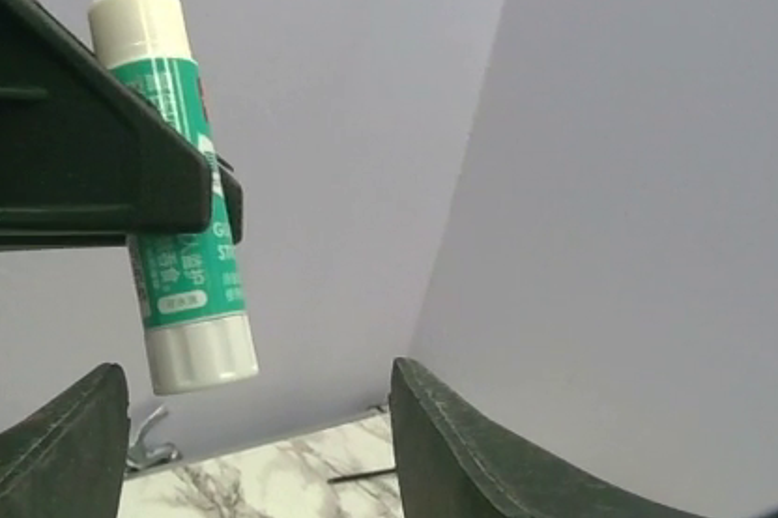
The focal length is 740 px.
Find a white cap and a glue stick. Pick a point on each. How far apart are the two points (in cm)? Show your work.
White cap: pixel (137, 21), depth ≈ 13.1 cm
Glue stick: pixel (187, 273), depth ≈ 12.7 cm
Offset across the image ≈ 4.6 cm
Depth offset = 13.1 - 12.7 = 0.4 cm
Total distance = √(offset across the image² + depth offset²) = √(4.6² + 0.4²) = 4.6 cm
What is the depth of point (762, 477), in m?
0.65
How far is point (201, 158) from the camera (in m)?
0.12
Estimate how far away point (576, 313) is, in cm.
77.4
